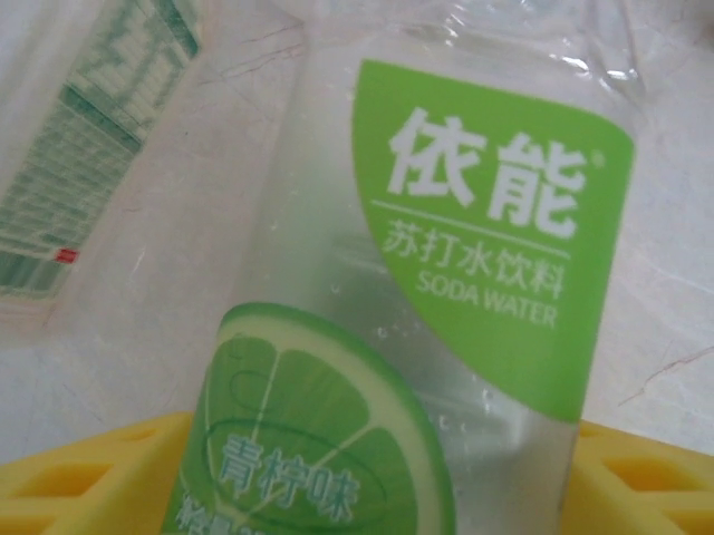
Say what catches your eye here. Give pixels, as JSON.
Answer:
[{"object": "lime soda-water bottle", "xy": [447, 334]}]

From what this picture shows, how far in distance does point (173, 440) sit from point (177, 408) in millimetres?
33

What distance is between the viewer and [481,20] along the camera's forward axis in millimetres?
119

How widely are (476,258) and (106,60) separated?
0.077 m

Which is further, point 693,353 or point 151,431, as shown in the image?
point 693,353

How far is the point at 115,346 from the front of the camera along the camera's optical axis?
0.112 metres

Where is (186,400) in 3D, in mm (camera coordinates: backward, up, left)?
(-109, -33, 41)

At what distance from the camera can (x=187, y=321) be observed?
11.2cm

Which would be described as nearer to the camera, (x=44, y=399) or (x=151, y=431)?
(x=151, y=431)

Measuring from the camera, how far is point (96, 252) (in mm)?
115

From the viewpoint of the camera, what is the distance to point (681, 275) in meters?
0.110

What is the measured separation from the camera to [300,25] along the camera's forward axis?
122 millimetres

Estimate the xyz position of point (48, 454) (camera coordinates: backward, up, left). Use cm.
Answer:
(-7.0, -3.0, 4.9)

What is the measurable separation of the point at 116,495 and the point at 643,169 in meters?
0.135

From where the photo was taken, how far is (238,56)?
0.121 meters

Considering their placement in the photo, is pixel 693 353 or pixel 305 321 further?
pixel 693 353

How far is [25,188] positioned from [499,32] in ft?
0.390

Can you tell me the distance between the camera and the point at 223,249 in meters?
0.114
